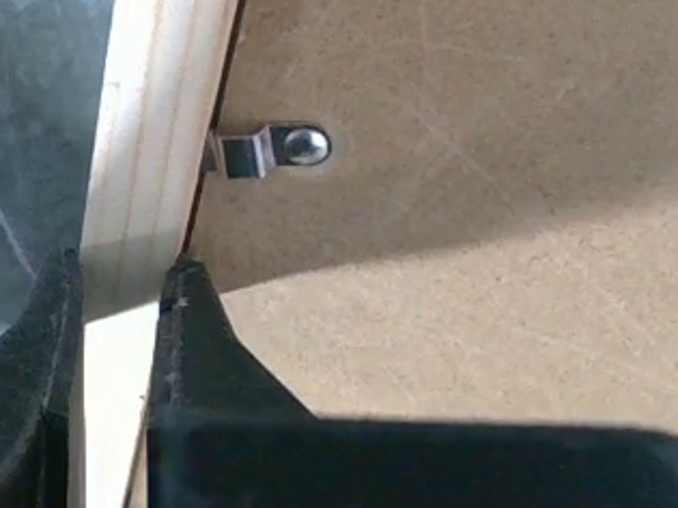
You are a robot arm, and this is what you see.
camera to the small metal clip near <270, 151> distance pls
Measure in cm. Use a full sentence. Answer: Seen from the camera, the small metal clip near <270, 151> lies at a depth of 17.4 centimetres.
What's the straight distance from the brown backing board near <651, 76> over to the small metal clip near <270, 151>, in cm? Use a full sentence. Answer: The distance separating the brown backing board near <651, 76> and the small metal clip near <270, 151> is roughly 6.5 centimetres.
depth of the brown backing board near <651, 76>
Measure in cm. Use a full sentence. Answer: The estimated depth of the brown backing board near <651, 76> from the camera is 15.8 centimetres.
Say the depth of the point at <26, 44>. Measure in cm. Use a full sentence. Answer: The distance between the lens and the point at <26, 44> is 18.9 centimetres.
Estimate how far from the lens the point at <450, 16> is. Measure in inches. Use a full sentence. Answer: From where the picture was taken, the point at <450, 16> is about 6.1 inches away.
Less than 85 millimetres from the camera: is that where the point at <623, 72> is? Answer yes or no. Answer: no
